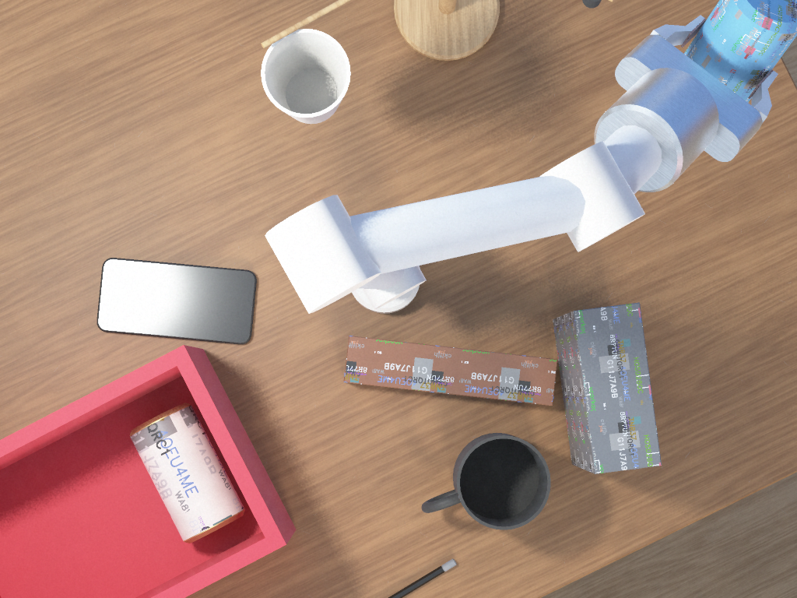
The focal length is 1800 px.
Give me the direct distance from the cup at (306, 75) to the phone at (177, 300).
1.0 feet

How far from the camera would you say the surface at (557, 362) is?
5.8 feet

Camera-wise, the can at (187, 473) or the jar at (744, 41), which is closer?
The jar

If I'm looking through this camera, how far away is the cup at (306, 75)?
5.2 feet

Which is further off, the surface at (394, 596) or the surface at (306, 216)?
The surface at (394, 596)

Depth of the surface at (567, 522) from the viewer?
5.8 feet

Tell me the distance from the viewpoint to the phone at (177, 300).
5.8 feet

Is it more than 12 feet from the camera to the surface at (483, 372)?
No

